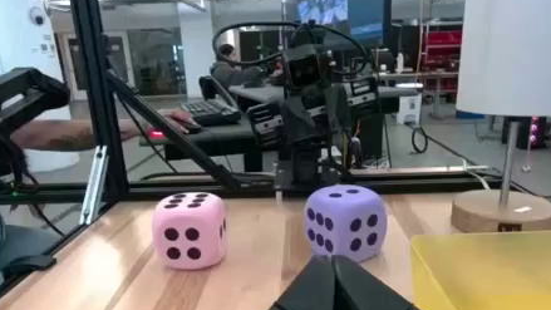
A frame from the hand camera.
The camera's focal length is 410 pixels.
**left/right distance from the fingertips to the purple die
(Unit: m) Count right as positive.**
0.051

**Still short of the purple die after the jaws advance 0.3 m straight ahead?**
Yep

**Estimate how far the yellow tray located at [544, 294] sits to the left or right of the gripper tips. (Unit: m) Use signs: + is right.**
0.255

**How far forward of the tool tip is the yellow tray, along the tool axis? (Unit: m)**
0.274

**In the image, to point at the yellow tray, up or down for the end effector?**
down

